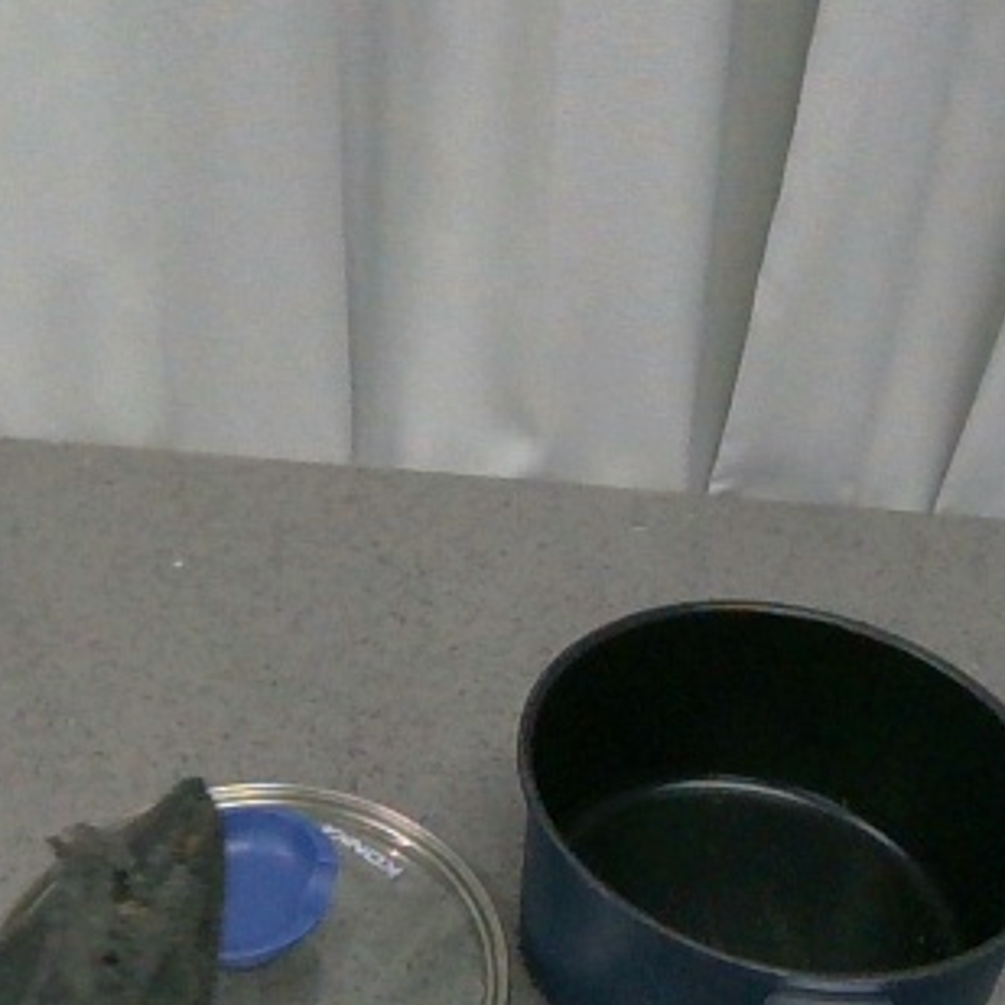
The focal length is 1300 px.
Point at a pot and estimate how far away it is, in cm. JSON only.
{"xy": [795, 827], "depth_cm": 49.1}
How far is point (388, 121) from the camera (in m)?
0.626
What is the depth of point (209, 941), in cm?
9.4
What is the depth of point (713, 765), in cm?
50.2
